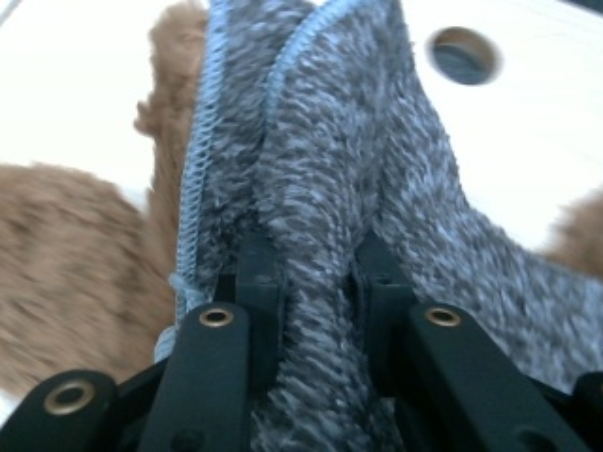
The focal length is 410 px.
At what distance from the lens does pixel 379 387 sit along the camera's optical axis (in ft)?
0.276

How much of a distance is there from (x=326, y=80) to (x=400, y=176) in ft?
0.124

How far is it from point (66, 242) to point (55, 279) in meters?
0.012

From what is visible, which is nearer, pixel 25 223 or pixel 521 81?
pixel 25 223

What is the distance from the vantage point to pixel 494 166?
0.265 metres

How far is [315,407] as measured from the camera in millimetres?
79

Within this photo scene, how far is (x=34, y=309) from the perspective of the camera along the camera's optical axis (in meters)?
0.115

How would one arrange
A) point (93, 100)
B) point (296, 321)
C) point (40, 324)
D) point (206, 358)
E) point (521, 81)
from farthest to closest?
point (521, 81)
point (93, 100)
point (40, 324)
point (296, 321)
point (206, 358)

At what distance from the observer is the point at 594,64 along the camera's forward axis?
0.304 meters

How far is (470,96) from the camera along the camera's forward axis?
28.0cm

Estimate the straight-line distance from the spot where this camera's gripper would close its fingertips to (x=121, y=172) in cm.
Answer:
16.0

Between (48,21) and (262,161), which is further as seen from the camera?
(48,21)

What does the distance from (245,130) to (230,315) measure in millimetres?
46

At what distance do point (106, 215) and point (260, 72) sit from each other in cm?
7.0

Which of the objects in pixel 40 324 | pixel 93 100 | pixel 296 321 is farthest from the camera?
pixel 93 100

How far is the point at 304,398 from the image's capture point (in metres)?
0.080

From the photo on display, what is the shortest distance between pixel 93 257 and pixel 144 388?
7.5cm

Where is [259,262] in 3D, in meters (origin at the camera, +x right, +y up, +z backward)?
(-0.009, -0.008, -0.084)

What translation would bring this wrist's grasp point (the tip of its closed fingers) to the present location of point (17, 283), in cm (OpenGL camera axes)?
(-8.4, -1.1, -0.2)

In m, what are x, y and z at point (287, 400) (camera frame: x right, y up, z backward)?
(-0.003, -0.034, -0.080)

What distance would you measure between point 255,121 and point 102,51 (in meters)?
0.213

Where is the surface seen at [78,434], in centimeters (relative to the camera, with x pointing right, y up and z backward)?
(-2.8, -2.6, -4.9)

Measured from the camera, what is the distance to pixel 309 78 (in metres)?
0.094

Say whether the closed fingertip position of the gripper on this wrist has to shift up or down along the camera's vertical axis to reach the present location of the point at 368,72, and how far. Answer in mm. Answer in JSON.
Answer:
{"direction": "up", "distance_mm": 46}

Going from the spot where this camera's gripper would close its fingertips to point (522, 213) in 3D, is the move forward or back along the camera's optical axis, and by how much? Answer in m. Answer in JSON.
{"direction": "forward", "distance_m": 0.144}

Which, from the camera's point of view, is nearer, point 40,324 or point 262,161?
point 262,161

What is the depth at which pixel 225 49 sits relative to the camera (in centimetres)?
9.5
